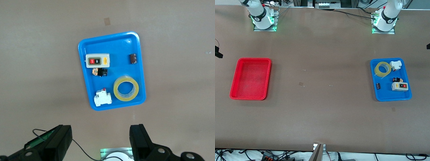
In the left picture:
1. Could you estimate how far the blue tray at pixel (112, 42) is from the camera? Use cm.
58.7 centimetres
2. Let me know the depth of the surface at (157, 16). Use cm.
56.0 centimetres
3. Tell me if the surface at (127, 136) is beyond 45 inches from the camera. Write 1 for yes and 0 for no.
0
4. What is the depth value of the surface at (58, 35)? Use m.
0.582 metres
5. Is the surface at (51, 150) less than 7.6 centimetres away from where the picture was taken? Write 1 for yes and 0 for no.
0
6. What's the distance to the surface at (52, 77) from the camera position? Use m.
0.626 metres
